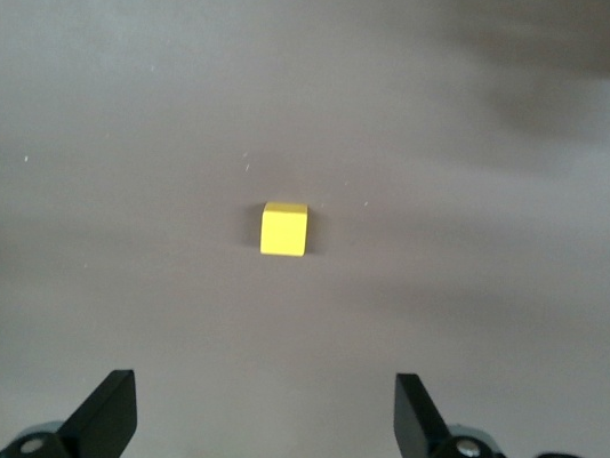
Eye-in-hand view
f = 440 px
Report the depth value at the point at 361,217.
Answer:
Approximately 54 cm.
Report the depth value at the point at 558,106.
Answer:
Approximately 50 cm.
Report the depth value at the point at 418,242.
Answer:
Approximately 55 cm.
Report the depth value at the point at 38,250.
Answer:
Approximately 56 cm.
Report the depth value at the point at 291,142.
Answer:
Approximately 52 cm.
Report the depth value at the point at 480,163.
Answer:
Approximately 52 cm.
Roughly how far is the point at 291,142 from the point at 558,106 in the actual scene?
Answer:
Approximately 31 cm.
